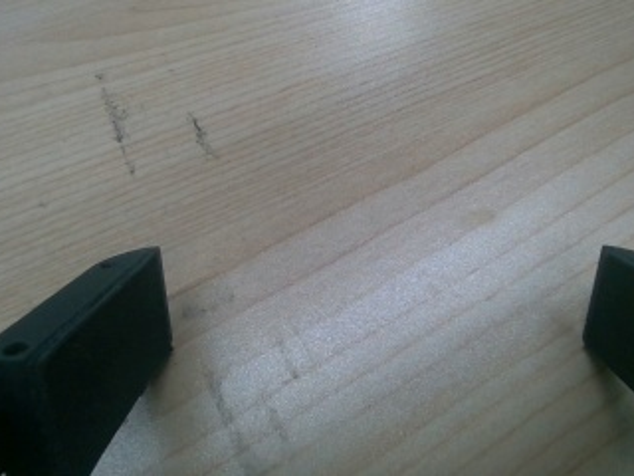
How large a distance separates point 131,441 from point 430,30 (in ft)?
0.483

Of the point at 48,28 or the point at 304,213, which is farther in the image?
the point at 48,28

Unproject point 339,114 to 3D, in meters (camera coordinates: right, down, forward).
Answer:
(0.007, -0.038, 0.132)

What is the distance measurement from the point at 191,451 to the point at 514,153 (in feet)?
0.381

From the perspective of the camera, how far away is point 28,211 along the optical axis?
0.397 feet

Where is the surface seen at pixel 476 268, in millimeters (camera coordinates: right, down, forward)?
(42, 8, 111)

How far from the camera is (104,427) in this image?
0.067 meters

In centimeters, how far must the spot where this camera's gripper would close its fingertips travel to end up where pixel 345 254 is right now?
0.7

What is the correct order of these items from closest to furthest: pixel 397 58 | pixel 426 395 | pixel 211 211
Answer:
1. pixel 426 395
2. pixel 211 211
3. pixel 397 58

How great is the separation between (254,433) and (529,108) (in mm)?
122

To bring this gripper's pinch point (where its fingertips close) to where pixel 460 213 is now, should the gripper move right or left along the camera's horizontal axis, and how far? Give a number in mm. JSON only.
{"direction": "right", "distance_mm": 26}

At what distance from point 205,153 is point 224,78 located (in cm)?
2.9

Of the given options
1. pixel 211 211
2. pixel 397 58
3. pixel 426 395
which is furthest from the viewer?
pixel 397 58

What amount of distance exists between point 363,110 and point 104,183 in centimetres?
7.9

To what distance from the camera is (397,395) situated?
0.099 m

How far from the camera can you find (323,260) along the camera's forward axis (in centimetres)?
11.3

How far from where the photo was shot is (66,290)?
70 mm

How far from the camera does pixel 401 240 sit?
115 mm

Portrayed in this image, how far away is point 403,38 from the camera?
0.473ft

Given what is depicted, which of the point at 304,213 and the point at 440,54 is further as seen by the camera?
the point at 440,54

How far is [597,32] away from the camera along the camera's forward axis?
14.4 cm

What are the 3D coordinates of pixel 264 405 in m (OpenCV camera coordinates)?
(-0.012, 0.038, 0.099)

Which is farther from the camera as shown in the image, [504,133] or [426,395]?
[504,133]

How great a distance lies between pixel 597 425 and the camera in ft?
0.311

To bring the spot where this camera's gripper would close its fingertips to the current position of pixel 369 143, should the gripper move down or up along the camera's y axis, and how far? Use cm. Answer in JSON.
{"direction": "up", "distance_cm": 3.6}

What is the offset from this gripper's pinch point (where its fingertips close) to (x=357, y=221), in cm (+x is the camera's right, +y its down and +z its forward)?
(-0.2, -1.2, 0.4)

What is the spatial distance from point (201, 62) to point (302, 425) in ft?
0.377
